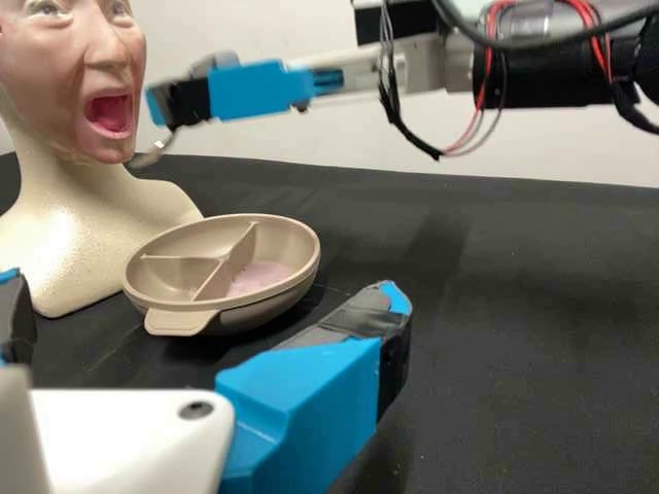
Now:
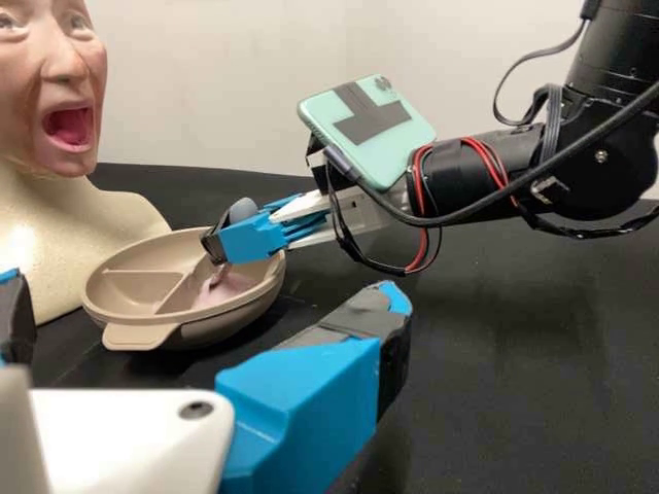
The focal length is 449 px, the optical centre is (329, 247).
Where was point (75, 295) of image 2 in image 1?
[114, 280]
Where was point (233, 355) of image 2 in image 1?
[270, 342]
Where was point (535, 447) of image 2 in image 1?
[583, 442]
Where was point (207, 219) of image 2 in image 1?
[242, 206]
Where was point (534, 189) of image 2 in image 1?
moved
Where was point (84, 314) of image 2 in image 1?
[126, 298]
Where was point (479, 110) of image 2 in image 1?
hidden
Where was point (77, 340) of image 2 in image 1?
[117, 324]
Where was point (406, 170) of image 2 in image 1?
moved
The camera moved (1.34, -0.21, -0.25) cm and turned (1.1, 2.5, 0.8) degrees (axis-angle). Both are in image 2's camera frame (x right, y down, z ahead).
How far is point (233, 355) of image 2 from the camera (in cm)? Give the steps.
In image 1: (270, 342)
Lens distortion: small
Without the rotation = (270, 342) rotated by (-1.1, -2.5, -0.8) degrees = (251, 353)
Shift in x = 251 - 233 = 18 px
Pixels from centre = 251 - 329 = -78 px
Depth = (focal length · move right - pixels from centre · move ahead) / shift = (449 · 1.34 - (-78) · (-0.25)) / 18 = (601.66 - 19.5) / 18 = 582.16 / 18 = 32.3 cm
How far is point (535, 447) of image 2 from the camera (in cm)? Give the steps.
In image 1: (583, 442)
Lens distortion: small
Without the rotation = (583, 442) rotated by (-1.1, -2.5, -0.8) degrees = (562, 444)
Shift in x = 562 - 535 = 27 px
Pixels from centre = 562 - 329 = 233 px
Depth = (focal length · move right - pixels from centre · move ahead) / shift = (449 · 1.34 - 233 · (-0.25)) / 27 = (601.66 - (-58.25)) / 27 = 659.91 / 27 = 24.4 cm
